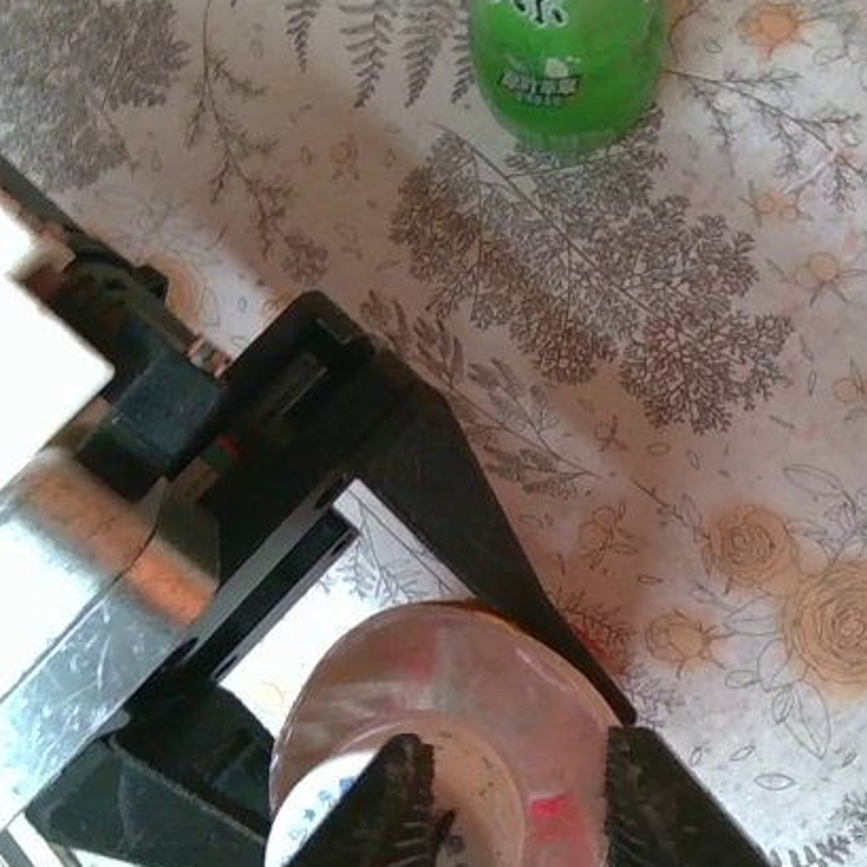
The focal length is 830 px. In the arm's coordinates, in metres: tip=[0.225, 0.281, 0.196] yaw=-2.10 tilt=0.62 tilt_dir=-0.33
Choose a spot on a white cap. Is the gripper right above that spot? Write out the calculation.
White cap: pixel (471, 838)
Spot straight below the gripper: (555, 723)
Offset right in the picture ≈ -0.006 m
Offset up in the picture ≈ -0.008 m
Picture right, in the arm's axes = (cos(yaw), sin(yaw)) = (cos(-2.10), sin(-2.10)) = (-0.505, -0.863)
Picture up, in the arm's axes = (-sin(yaw), cos(yaw)) = (0.863, -0.505)
Move = offset right · picture right + offset up · picture up = -0.006 · (-0.505, -0.863) + (-0.008) · (0.863, -0.505) = (-0.004, 0.009) m
Goal = tip + move = (0.225, 0.281) + (-0.004, 0.009) = (0.221, 0.290) m
Length of the move = √((-0.004)² + 0.009²) = 0.010 m
Lined up (within 0.02 m)? 0.010 < 0.02, so yes
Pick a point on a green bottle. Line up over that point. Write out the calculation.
Green bottle: pixel (567, 51)
Spot straight below the gripper: (555, 723)
Offset right in the picture ≈ 0.000 m
Offset up in the picture ≈ 0.180 m
Picture right, in the arm's axes = (cos(yaw), sin(yaw)) = (cos(-2.10), sin(-2.10)) = (-0.505, -0.863)
Picture up, in the arm's axes = (-sin(yaw), cos(yaw)) = (0.863, -0.505)
Move = offset right · picture right + offset up · picture up = 0.000 · (-0.505, -0.863) + 0.180 · (0.863, -0.505) = (0.155, -0.091) m
Goal = tip + move = (0.225, 0.281) + (0.155, -0.091) = (0.380, 0.190) m
Length of the move = √(0.155² + (-0.091)²) = 0.180 m
Lined up to begin with (within 0.02 m)? 0.180 ≥ 0.02, so no
